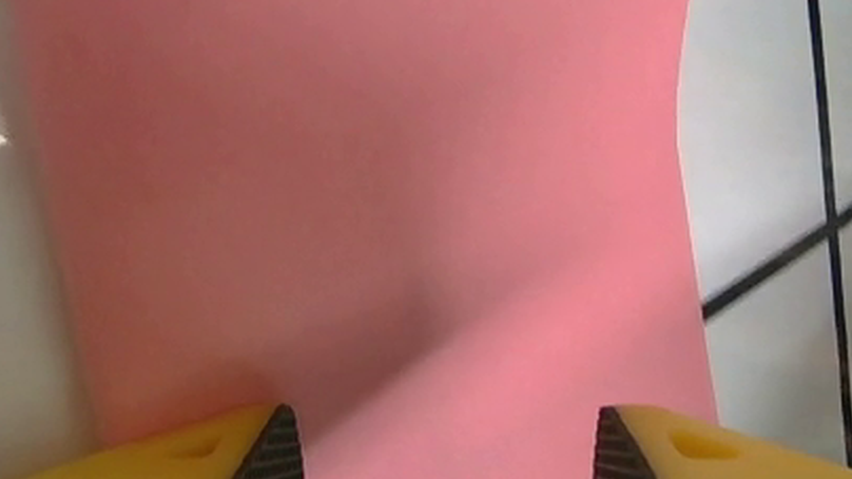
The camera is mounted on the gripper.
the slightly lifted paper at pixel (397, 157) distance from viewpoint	102 mm
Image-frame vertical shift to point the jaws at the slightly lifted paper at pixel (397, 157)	Up
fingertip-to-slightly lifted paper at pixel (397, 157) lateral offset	Left 6 mm
